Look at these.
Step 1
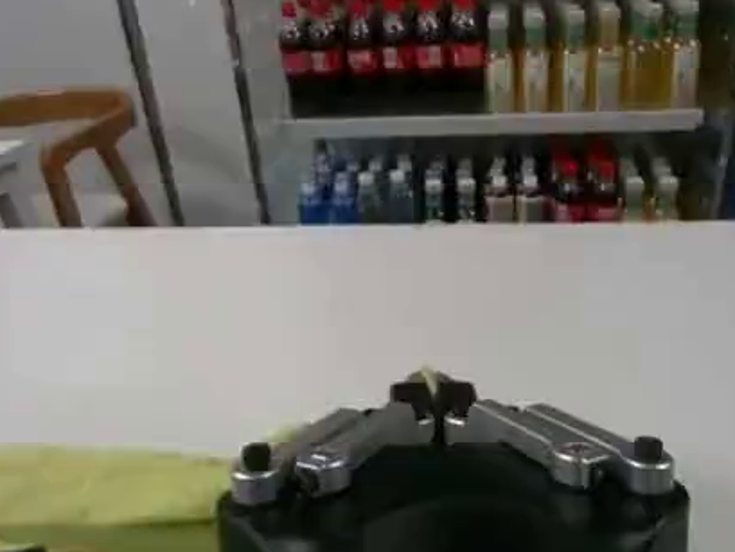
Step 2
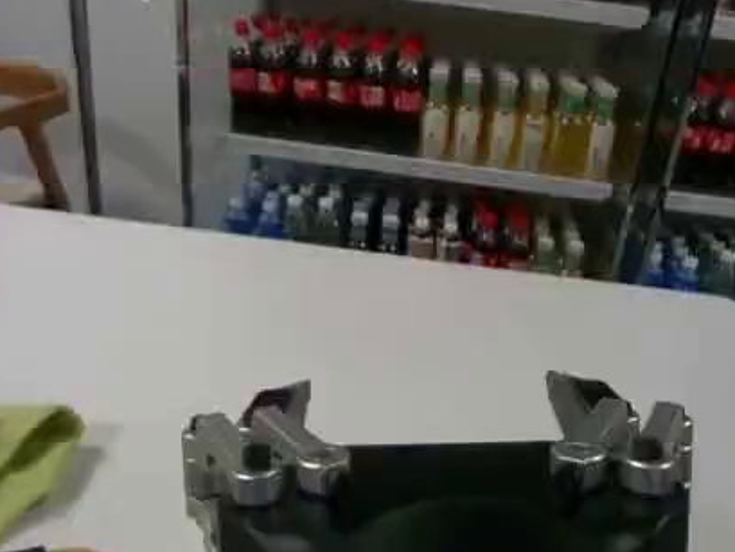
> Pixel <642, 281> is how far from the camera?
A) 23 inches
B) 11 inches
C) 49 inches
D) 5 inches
C
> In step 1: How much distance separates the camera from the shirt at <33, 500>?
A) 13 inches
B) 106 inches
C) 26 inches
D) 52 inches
A
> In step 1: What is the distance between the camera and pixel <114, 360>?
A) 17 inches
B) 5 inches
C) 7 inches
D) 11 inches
A
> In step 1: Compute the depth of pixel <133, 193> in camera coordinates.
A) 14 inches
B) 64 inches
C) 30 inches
B
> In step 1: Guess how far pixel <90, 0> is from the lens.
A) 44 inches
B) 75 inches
B
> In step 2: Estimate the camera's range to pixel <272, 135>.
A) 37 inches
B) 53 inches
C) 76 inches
B
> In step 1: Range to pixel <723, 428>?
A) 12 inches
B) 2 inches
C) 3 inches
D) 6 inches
A
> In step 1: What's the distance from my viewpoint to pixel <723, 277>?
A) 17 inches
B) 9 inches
A
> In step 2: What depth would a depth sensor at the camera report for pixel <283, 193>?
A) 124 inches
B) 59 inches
B
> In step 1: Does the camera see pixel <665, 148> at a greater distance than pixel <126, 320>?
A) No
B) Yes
B
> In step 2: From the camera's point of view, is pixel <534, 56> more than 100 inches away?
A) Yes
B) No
B
